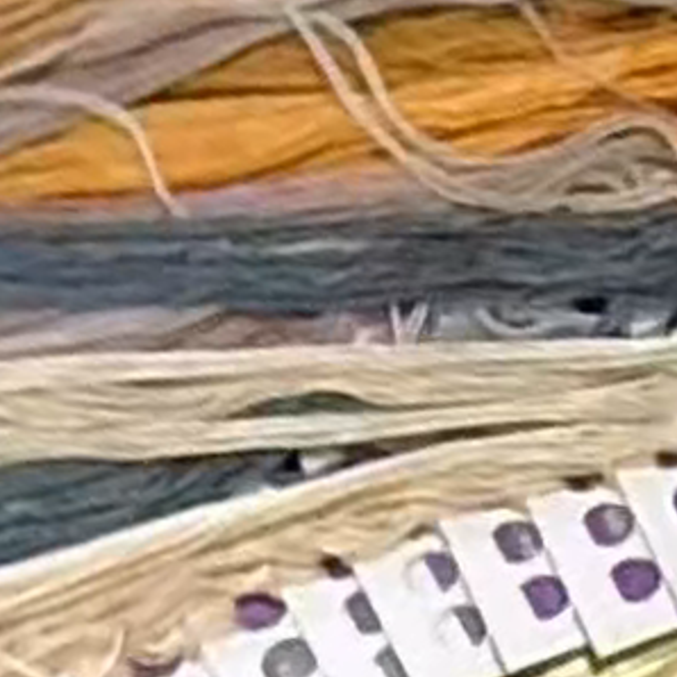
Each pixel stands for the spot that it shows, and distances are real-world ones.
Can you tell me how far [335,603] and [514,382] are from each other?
0.061 m

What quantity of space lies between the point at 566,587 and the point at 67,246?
0.438ft

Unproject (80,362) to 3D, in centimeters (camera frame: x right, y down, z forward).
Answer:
(-5.5, 0.5, 37.4)

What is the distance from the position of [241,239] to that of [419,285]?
4.1 centimetres

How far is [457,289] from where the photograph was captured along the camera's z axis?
1.260 ft

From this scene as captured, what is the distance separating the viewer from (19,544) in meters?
0.372

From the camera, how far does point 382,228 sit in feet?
1.260

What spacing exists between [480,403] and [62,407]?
90mm

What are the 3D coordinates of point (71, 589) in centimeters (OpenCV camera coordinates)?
(-5.5, 5.2, 36.4)

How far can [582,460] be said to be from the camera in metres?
0.369

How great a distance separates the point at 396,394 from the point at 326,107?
0.071 metres

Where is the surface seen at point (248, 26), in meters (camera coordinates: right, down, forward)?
(-0.021, -0.074, 0.402)

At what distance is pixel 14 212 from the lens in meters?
0.390

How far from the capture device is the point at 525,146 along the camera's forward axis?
389 millimetres

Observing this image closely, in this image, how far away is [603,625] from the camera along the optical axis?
361 millimetres

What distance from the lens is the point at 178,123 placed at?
15.56 inches

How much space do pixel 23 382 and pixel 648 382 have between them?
0.135m

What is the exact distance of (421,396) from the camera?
0.373 metres
